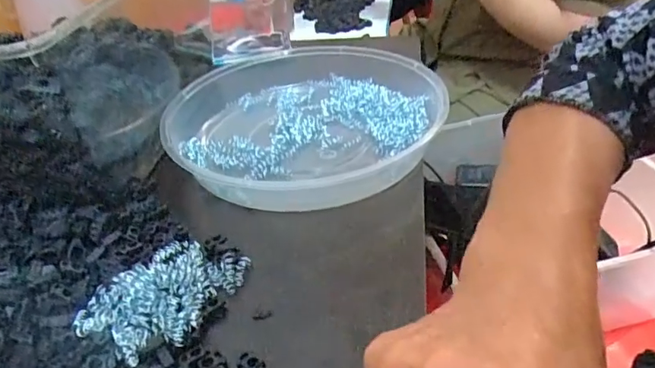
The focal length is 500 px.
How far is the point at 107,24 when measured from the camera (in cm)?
39.8

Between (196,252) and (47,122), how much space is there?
0.122m

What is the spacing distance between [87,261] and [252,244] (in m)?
0.103

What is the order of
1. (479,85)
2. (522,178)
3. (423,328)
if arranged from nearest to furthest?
(423,328), (522,178), (479,85)

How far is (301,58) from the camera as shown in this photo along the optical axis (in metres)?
0.526

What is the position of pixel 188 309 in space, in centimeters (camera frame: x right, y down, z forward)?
(-7.9, 7.1, 28.1)

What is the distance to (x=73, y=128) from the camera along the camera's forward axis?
1.044 ft

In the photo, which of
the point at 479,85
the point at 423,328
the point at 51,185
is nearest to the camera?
the point at 423,328

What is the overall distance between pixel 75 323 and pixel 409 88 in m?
0.353

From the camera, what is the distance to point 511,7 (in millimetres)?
765

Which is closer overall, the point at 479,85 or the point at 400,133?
the point at 400,133

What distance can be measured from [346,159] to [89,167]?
0.191 m

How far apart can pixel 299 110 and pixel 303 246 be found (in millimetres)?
175

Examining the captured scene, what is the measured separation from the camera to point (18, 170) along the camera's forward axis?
12.97 inches

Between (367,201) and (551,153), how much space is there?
0.142 m

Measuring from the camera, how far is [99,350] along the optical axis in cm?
25.6

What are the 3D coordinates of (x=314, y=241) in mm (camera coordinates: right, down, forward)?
(-9, 39, 337)

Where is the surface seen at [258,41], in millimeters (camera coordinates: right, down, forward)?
(-84, -175, 610)

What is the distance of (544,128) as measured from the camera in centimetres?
26.7

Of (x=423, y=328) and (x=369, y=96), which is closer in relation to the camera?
(x=423, y=328)

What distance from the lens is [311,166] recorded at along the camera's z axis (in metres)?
0.404

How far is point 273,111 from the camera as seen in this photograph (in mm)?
476

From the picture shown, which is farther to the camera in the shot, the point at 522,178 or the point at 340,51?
the point at 340,51
